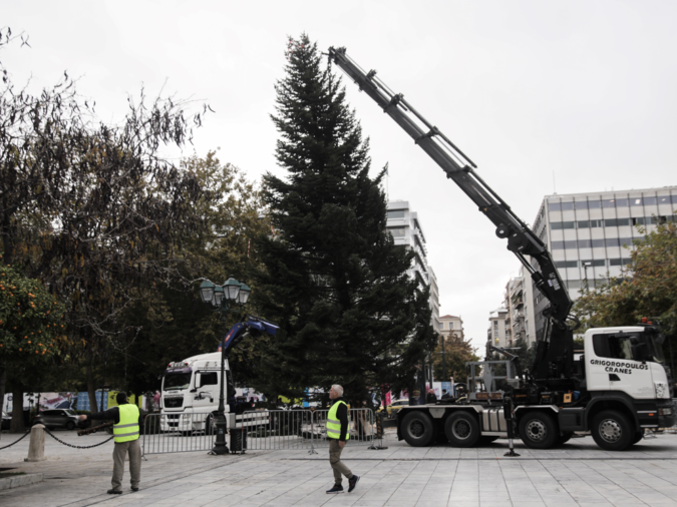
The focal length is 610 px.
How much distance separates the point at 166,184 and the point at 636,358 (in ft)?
37.8

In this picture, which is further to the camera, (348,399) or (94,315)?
(348,399)

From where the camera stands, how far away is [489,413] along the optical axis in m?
16.1

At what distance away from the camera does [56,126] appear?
1218 centimetres

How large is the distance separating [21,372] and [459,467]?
30.0ft

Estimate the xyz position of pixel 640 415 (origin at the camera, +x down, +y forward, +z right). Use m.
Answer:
(3.75, 14.02, 7.00)

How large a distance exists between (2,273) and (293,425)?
396 inches

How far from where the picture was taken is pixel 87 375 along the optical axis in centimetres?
3294

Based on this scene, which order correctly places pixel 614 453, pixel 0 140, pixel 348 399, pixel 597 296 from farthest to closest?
pixel 597 296 > pixel 348 399 > pixel 614 453 > pixel 0 140

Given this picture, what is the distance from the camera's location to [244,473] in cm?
1220

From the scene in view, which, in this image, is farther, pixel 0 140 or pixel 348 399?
pixel 348 399

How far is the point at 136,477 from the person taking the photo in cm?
1013

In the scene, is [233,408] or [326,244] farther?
[233,408]

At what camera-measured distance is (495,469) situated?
11685 mm

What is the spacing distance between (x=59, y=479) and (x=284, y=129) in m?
13.7

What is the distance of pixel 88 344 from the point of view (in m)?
13.0

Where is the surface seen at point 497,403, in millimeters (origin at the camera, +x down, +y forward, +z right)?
(4113, 16644, 4375)

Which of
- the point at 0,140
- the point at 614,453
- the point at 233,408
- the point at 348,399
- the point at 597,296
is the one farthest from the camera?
the point at 597,296

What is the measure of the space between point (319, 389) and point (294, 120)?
9.51 metres

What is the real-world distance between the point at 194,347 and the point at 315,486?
2330 cm

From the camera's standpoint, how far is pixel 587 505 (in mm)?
7796

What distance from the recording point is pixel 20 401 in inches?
1132

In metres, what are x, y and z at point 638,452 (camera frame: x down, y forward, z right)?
(4.61, 14.01, 6.95)
